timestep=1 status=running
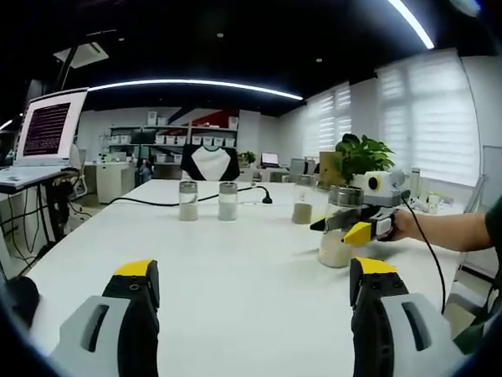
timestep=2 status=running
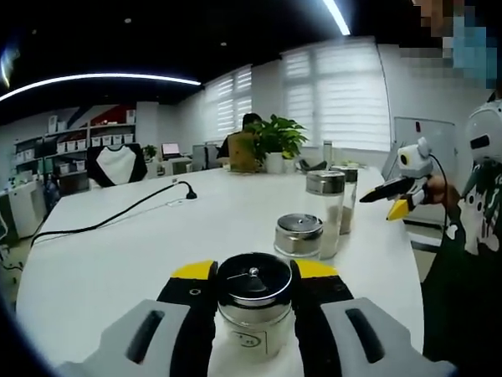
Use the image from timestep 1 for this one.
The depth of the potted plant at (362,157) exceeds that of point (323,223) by 52.9cm.
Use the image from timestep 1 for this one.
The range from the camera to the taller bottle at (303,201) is 41.6cm.
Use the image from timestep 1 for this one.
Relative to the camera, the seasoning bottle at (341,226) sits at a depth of 22.2cm.
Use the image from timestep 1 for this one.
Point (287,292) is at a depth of 17.8cm.
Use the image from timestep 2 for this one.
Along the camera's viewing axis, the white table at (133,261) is 20.7cm out.
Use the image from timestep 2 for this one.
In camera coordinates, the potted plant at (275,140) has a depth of 101.1cm.
